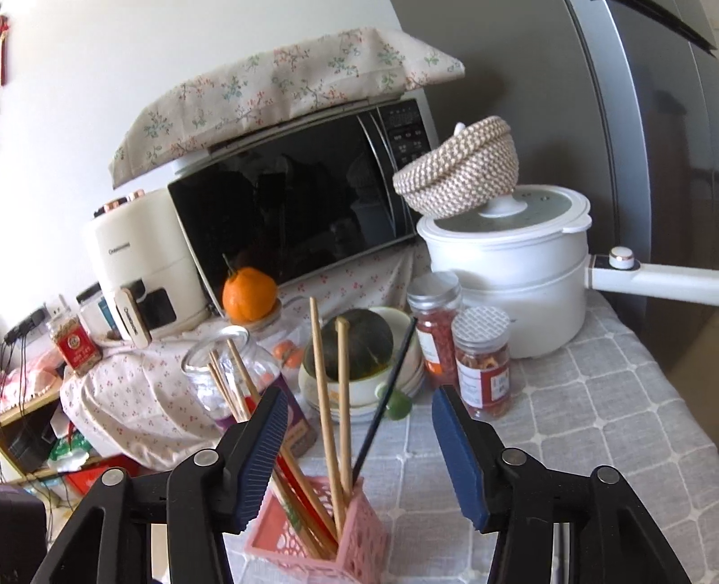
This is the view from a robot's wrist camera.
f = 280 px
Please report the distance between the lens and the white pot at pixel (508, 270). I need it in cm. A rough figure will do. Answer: 33 cm
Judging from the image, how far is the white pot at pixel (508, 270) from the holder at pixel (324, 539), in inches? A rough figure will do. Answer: 12 in
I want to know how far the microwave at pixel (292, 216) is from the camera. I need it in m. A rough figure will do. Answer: 0.53 m
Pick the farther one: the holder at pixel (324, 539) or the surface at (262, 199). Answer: the surface at (262, 199)
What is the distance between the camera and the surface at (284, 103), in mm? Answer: 441 mm
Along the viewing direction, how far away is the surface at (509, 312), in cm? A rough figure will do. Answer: 36 cm
